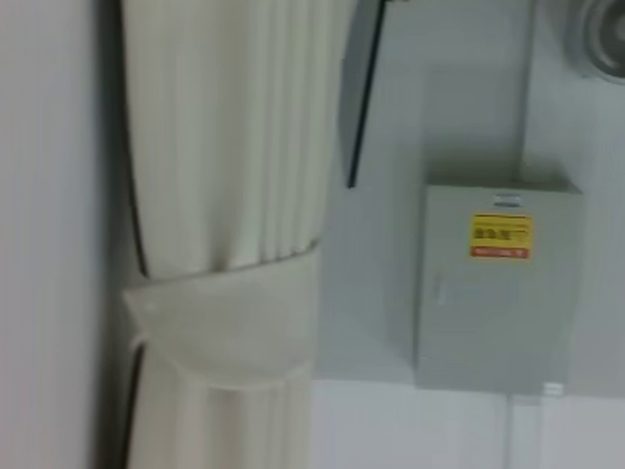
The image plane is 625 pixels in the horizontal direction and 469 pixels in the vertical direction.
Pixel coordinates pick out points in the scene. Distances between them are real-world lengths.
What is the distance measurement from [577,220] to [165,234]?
98.12 inches

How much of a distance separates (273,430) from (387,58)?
2342 millimetres

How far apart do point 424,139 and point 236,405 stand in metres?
2.360

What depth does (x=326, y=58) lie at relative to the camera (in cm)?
76.0

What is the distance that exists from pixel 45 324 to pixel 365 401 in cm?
271.2

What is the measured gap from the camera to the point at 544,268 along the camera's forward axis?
3.085 meters

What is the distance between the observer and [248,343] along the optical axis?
2.563 feet

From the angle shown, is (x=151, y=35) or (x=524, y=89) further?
(x=524, y=89)

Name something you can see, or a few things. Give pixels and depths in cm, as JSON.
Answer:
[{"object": "curtain", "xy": [228, 197], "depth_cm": 73.8}]

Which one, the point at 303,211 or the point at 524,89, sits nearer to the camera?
the point at 303,211

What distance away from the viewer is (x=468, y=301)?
313.4cm

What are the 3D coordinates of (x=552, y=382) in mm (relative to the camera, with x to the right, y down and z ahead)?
(807, 498, 3185)

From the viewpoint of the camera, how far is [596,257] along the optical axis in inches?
121.89

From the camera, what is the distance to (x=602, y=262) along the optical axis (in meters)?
3.097

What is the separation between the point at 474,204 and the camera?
3050 millimetres

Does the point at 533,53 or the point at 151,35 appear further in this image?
the point at 533,53

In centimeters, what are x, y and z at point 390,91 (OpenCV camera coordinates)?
(25.1, -46.4, 303.6)

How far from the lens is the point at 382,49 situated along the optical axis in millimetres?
3006
